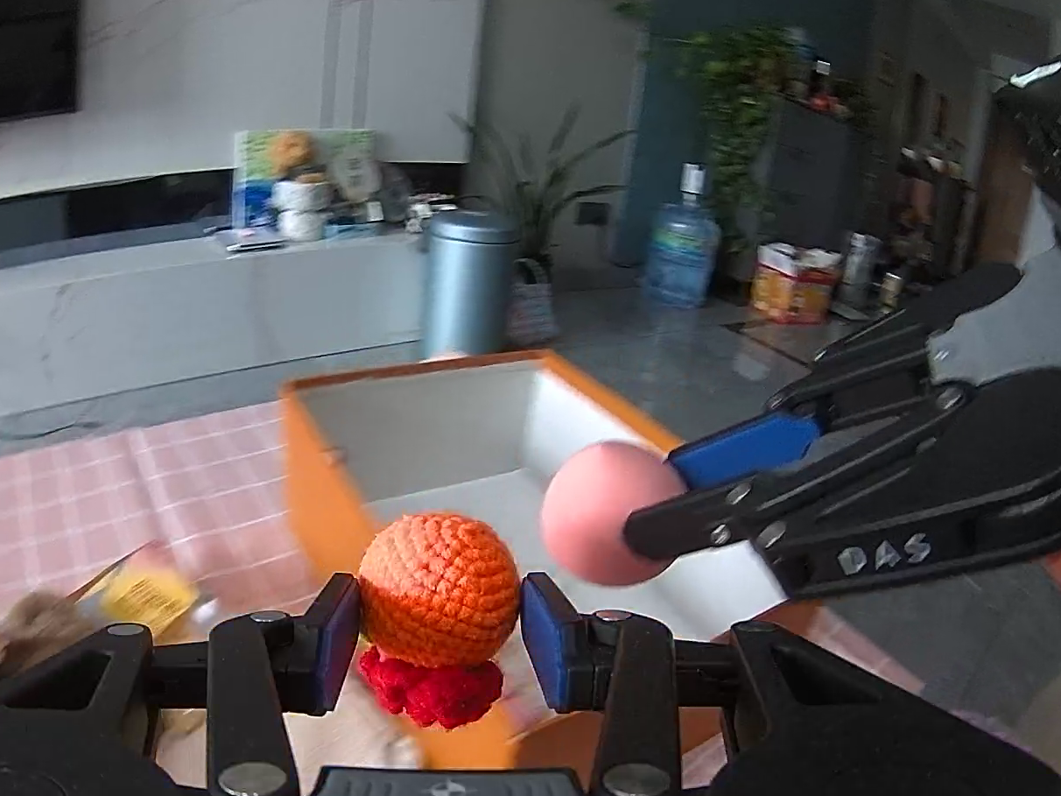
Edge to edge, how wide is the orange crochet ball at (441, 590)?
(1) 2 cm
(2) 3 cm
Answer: 2
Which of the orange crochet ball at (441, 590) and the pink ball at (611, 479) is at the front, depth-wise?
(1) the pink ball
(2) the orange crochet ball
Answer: 2
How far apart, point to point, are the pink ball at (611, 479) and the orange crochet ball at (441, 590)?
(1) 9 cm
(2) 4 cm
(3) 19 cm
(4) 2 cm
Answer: 1
